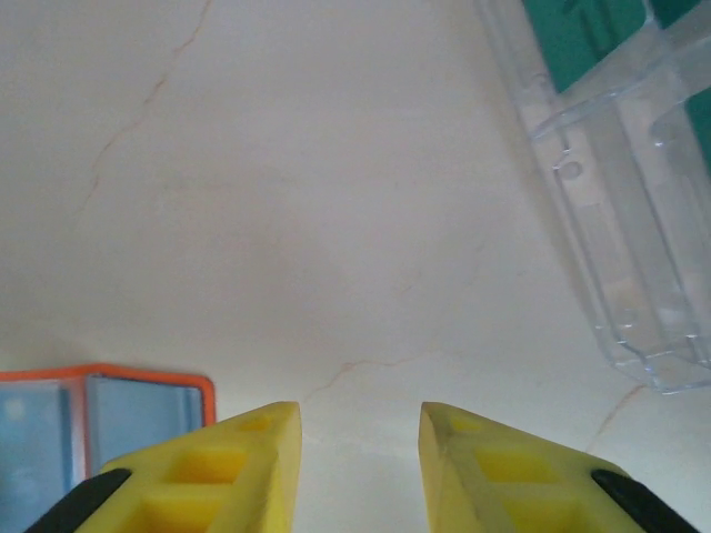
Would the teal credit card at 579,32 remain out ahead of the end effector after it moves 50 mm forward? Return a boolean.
true
